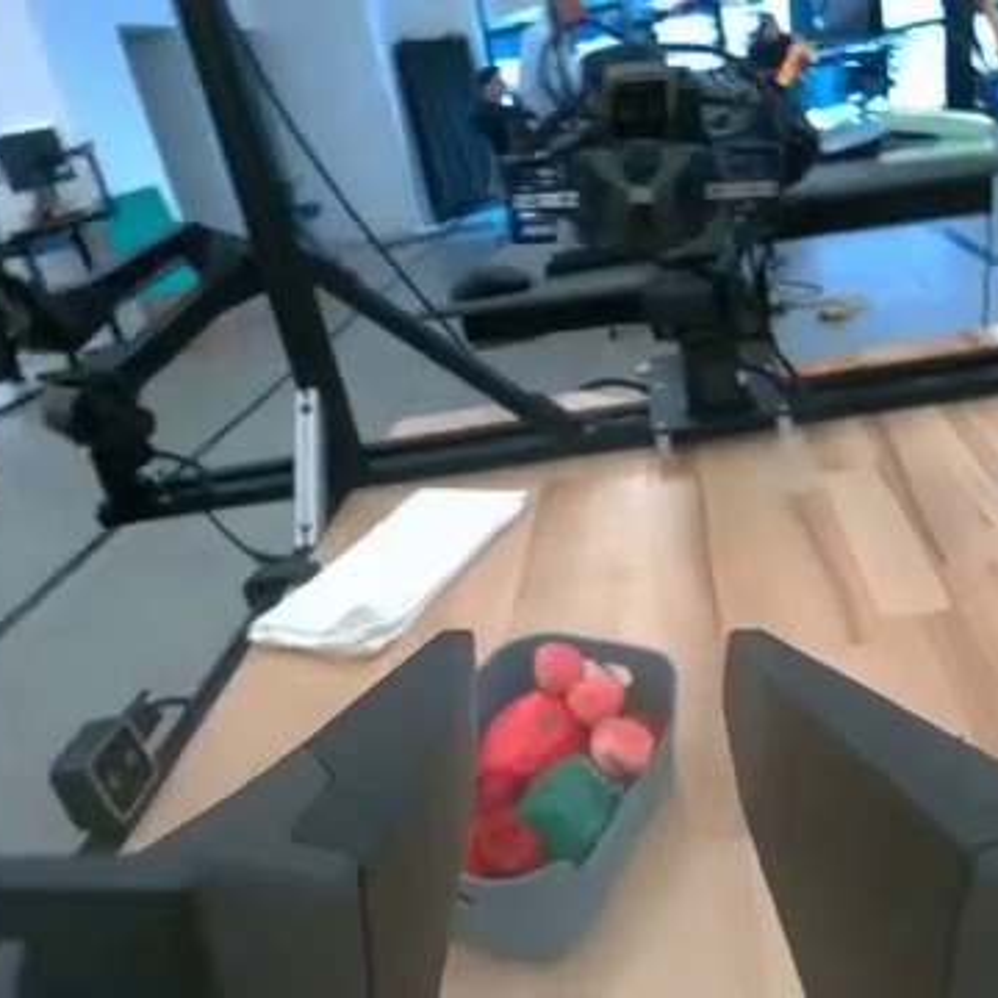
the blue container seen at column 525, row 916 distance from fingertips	11.5 inches
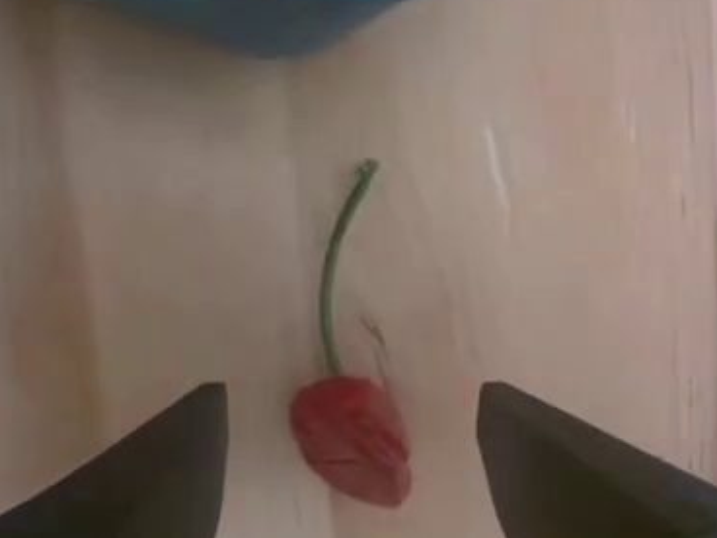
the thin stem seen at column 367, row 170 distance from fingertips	1.8 inches
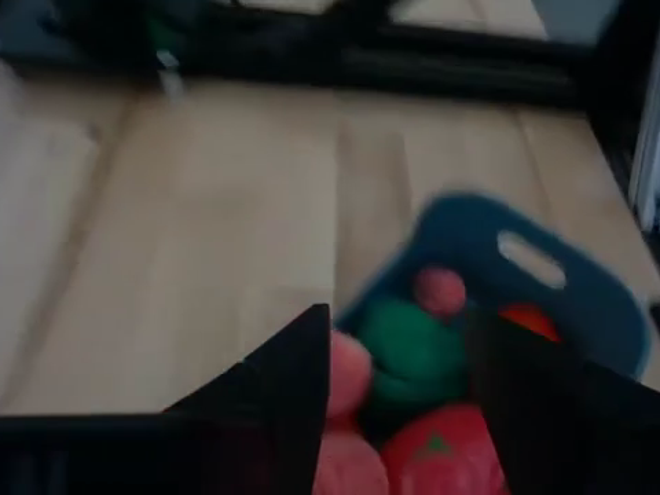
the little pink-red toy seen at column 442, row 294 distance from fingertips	3.8 inches
